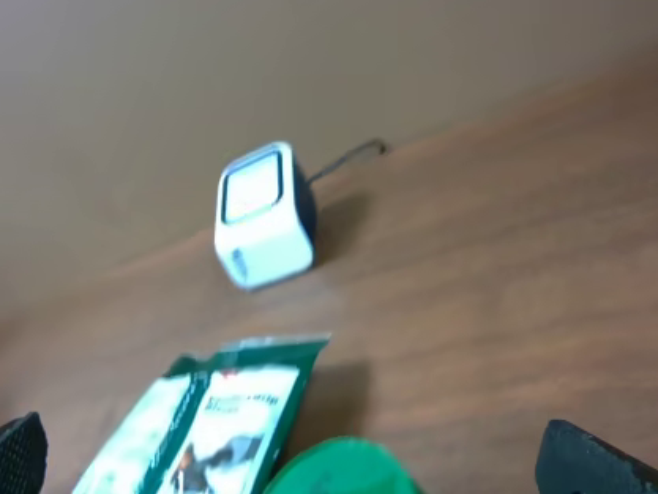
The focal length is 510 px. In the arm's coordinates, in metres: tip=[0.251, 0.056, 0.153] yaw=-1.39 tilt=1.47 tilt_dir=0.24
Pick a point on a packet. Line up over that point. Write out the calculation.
Packet: at (204, 437)
Spot straight below the gripper: below the image
Error right in the image ≈ -0.125 m
Error up in the image ≈ 0.136 m
Image right, in the arm's axes = (cos(yaw), sin(yaw)) = (cos(-1.39), sin(-1.39)) = (0.180, -0.984)
Image up, in the arm's axes = (-sin(yaw), cos(yaw)) = (0.984, 0.180)
Move = error right × image right + error up × image up = -0.125 × (0.180, -0.984) + 0.136 × (0.984, 0.180) = (0.111, 0.147) m
Goal = tip + move = (0.251, 0.056) + (0.111, 0.147) = (0.362, 0.203) m
Length of the move = √(0.111² + 0.147²) = 0.184 m
Lined up before the move (within 0.02 m)? 0.184 ≥ 0.02, so no
